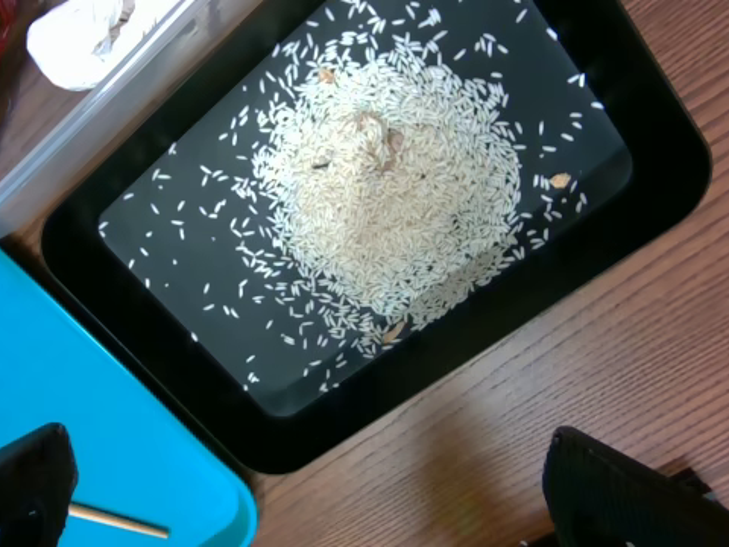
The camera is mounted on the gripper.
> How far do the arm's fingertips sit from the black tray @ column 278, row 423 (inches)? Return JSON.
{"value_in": 8.7}
